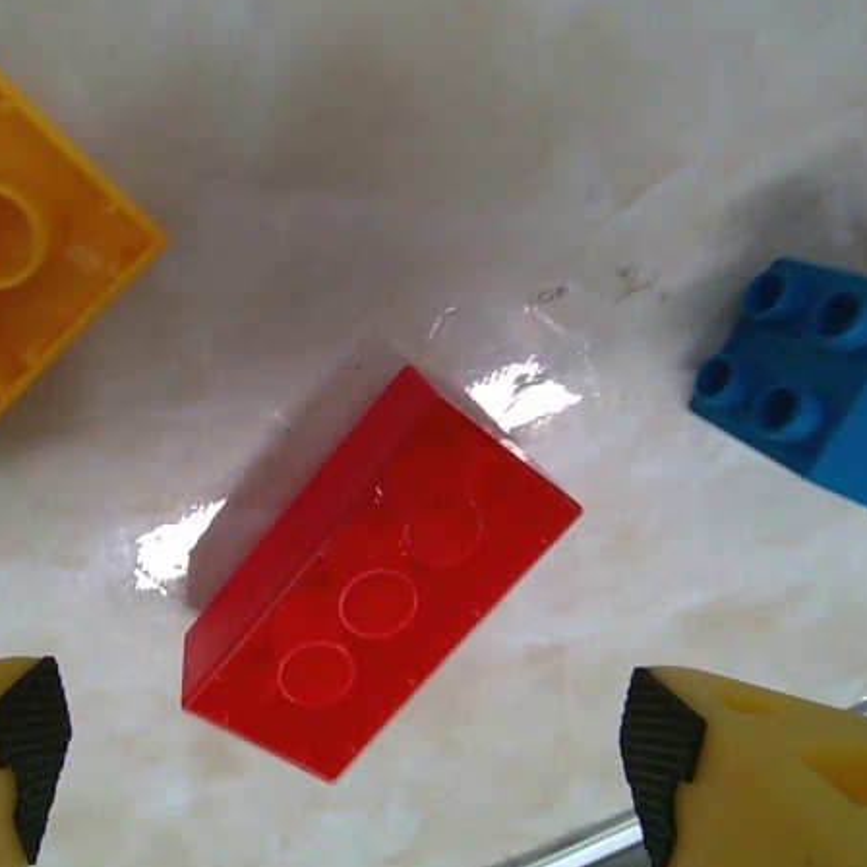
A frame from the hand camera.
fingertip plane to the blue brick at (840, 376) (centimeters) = 3.6
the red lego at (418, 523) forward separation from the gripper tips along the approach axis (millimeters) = 29
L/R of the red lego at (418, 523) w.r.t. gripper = right
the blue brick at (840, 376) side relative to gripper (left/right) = right
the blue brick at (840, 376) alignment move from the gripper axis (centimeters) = right 7.4, up 2.8
